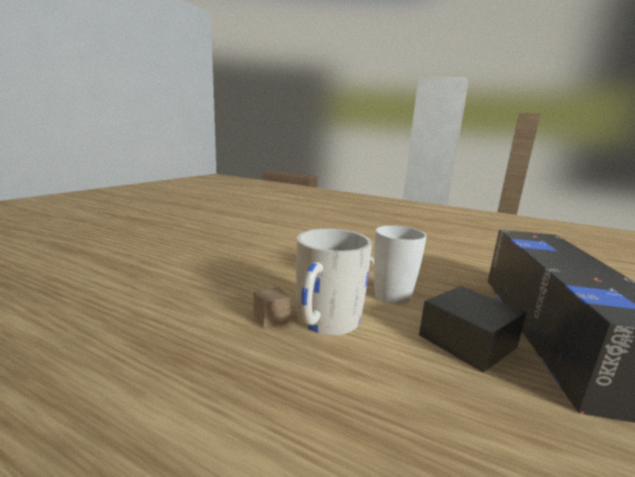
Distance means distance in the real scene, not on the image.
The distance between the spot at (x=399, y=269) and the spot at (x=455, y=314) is 3.6 inches.
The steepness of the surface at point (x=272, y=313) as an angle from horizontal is 90°.
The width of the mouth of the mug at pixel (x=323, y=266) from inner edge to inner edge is 2.7 inches.
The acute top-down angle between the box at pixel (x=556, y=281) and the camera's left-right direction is 80°.
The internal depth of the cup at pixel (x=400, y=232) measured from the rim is 3.1 inches.
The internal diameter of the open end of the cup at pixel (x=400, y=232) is 2.2 inches.
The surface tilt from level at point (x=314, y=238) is 90°.
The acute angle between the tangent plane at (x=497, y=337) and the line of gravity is 0°.
